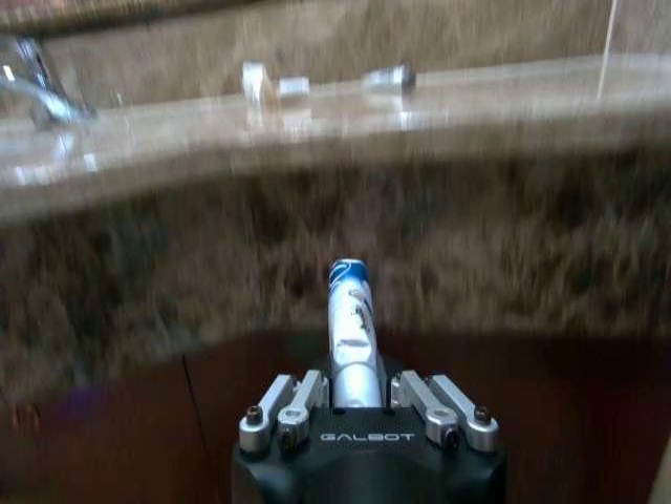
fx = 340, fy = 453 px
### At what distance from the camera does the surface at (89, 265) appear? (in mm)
363 mm

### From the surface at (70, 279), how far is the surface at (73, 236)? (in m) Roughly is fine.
0.04 m

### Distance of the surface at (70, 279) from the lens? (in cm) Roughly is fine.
36 cm

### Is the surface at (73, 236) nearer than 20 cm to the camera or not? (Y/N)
N

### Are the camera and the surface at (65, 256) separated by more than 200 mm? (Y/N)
Y

